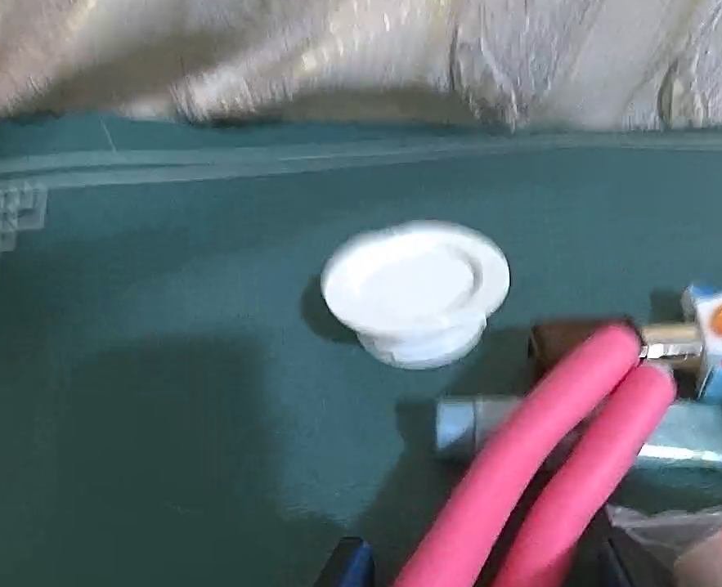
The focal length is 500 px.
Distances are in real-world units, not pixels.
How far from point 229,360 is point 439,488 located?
0.326 ft

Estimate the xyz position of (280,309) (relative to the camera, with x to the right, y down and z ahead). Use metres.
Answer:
(-0.034, 0.006, 0.211)

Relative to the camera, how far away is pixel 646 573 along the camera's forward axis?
72 mm

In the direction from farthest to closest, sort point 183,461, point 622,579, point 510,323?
point 510,323 > point 183,461 > point 622,579

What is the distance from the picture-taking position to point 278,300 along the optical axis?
0.217m

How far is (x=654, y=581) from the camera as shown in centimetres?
6.9

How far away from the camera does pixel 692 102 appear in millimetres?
321

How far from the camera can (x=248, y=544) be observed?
129mm

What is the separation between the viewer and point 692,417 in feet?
0.413

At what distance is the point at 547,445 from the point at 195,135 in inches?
12.37

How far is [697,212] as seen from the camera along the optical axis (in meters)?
0.238

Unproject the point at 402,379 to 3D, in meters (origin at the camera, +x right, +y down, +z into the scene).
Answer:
(0.014, 0.029, 0.169)

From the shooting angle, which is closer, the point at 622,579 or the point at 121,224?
the point at 622,579

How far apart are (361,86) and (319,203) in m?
0.087

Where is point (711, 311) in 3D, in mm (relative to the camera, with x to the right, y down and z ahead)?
(127, 0, 153)

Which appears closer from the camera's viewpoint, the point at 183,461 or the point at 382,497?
the point at 382,497

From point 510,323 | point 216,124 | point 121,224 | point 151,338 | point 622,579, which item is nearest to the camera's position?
point 622,579

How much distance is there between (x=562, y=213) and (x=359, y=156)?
0.474ft

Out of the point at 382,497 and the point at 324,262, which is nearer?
the point at 382,497

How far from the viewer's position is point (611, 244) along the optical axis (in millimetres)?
217

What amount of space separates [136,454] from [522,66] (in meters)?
0.297

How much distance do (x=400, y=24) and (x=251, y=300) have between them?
185mm

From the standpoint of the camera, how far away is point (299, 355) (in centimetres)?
18.7
